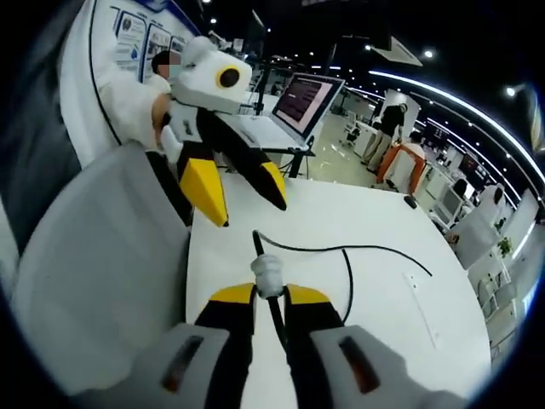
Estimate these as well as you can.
In the depth comparison of the point at (204, 221) and the point at (139, 104), the closer one is the point at (139, 104).
In the depth comparison of the point at (151, 287) and the point at (223, 257), the closer one is the point at (151, 287).
In the depth comparison of the point at (305, 273) and the point at (369, 117), the closer one is the point at (305, 273).
The distance between the camera and the point at (351, 172) comes out to 291.3 cm.
